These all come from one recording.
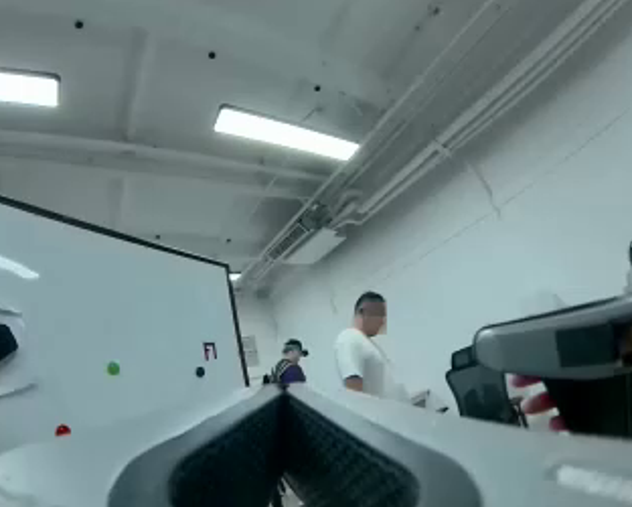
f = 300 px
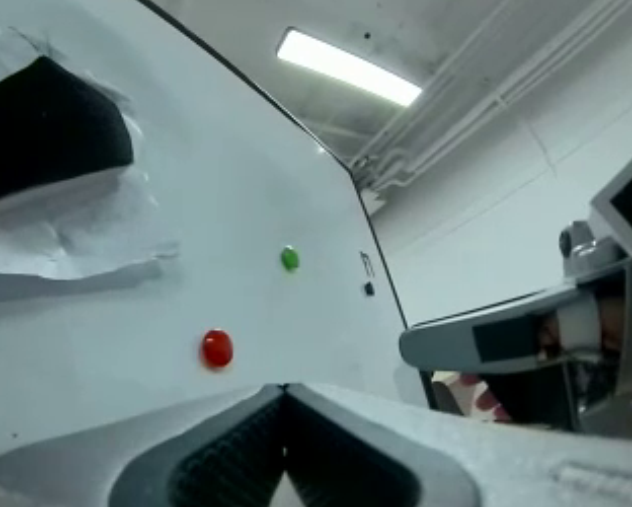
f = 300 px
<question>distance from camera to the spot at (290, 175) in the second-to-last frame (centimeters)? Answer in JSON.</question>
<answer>{"value_cm": 342}</answer>
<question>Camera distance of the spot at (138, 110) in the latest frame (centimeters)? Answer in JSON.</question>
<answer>{"value_cm": 24}</answer>
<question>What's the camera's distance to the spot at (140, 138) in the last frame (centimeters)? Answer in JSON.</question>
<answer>{"value_cm": 22}</answer>
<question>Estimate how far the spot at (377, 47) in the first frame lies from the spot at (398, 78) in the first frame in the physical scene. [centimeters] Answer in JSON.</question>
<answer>{"value_cm": 49}</answer>
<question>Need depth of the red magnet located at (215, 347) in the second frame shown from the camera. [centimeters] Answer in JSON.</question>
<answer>{"value_cm": 22}</answer>
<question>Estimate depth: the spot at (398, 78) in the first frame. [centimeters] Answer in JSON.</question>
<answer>{"value_cm": 291}</answer>
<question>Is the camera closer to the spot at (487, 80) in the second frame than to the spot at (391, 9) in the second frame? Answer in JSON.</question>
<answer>{"value": false}</answer>
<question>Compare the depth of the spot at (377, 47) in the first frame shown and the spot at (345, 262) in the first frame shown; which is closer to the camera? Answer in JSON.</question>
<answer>{"value": "spot at (377, 47) in the first frame shown"}</answer>
